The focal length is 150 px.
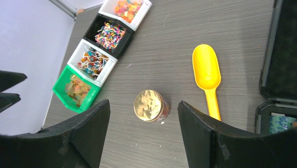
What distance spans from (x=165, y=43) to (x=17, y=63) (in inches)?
26.14

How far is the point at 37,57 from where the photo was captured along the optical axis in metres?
0.74

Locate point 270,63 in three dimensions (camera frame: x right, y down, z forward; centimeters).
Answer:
(22.4, -4.1, 27.0)

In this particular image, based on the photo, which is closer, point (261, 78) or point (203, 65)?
point (261, 78)

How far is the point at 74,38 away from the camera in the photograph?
779mm

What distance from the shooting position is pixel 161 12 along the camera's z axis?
1.806 ft

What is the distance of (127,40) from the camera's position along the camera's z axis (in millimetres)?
556

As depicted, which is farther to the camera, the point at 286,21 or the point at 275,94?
the point at 275,94

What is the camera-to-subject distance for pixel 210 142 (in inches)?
2.95

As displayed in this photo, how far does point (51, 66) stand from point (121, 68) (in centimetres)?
47.5

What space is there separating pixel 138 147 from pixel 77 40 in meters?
0.61

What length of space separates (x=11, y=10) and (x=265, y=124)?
3.172 ft

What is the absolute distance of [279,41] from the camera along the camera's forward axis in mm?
257

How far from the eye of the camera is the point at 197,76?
1.244ft

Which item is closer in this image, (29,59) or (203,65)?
(203,65)

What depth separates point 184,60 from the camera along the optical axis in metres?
0.46

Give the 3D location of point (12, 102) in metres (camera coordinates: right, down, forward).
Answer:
(-0.219, 0.028, 0.244)
